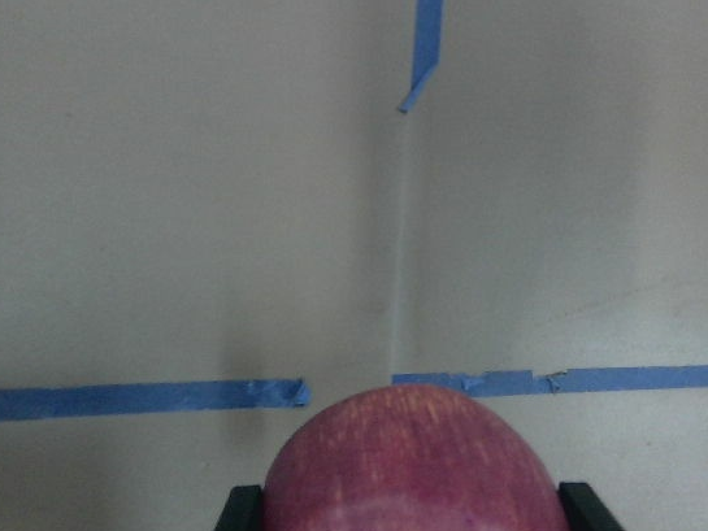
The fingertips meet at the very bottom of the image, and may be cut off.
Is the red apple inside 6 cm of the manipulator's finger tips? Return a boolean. True
